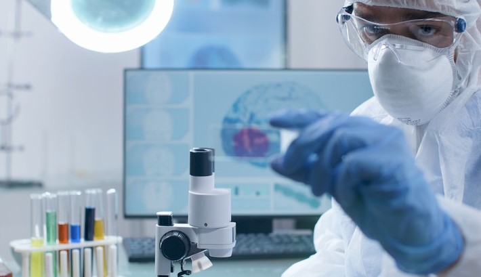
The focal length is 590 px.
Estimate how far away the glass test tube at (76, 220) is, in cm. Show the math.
Edge pixels: (75, 190), (75, 242)
Physical size ≈ 9.9 cm
Size in the image = 242 - 190 = 52 px
Depth = focal length · physical size / size in the image = 590 · 9.9 / 52 = 112.3 cm
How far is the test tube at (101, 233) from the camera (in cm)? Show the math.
Edge pixels: (99, 188), (104, 276)
Physical size ≈ 17.0 cm
Size in the image = √((104 - 99)² + (276 - 188)²) = 88 px
Depth = focal length · physical size / size in the image = 590 · 17.0 / 88 = 114.0 cm
